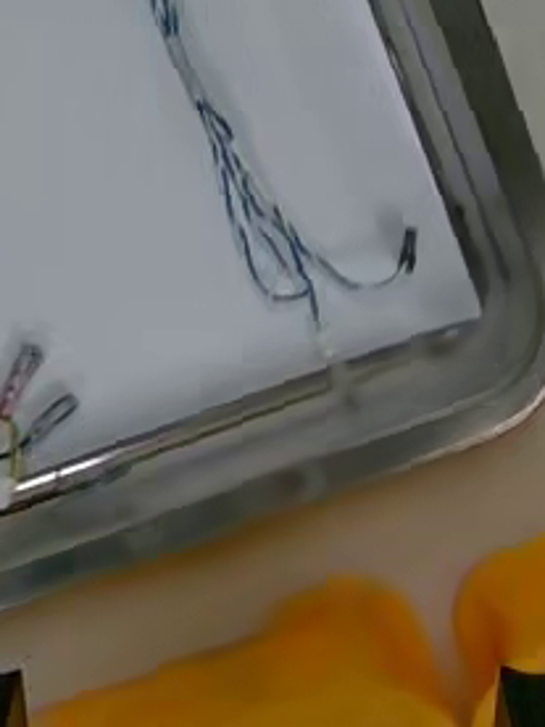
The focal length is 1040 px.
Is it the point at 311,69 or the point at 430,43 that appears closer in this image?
the point at 430,43

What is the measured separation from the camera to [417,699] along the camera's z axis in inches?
10.49

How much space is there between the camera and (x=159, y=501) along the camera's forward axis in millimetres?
297

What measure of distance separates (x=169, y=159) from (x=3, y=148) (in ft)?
0.157

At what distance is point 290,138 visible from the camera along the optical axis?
0.955 feet

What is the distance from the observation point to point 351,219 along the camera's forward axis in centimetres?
29.8

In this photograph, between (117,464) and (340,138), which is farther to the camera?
(117,464)

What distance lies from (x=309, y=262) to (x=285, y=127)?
0.039m

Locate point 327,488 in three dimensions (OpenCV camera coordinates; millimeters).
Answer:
(15, 32, 288)

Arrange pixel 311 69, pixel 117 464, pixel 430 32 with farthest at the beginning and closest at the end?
pixel 117 464 > pixel 311 69 > pixel 430 32

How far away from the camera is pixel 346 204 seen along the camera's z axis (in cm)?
29.6

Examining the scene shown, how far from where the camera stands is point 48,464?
320 millimetres

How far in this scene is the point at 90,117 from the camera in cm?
29.0

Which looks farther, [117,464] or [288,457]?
[117,464]

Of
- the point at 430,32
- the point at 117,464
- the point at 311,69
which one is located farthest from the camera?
the point at 117,464

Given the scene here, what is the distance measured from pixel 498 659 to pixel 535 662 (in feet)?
0.107

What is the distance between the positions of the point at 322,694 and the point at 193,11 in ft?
0.593

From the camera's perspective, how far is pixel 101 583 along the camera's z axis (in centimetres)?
33.4

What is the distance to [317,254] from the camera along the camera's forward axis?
0.986 feet

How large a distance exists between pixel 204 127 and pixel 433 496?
0.427 ft

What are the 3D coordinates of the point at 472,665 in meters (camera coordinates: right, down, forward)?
(0.060, 0.089, 0.330)

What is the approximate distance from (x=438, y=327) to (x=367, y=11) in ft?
0.306

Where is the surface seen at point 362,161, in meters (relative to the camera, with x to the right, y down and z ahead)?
(0.026, -0.058, 0.293)
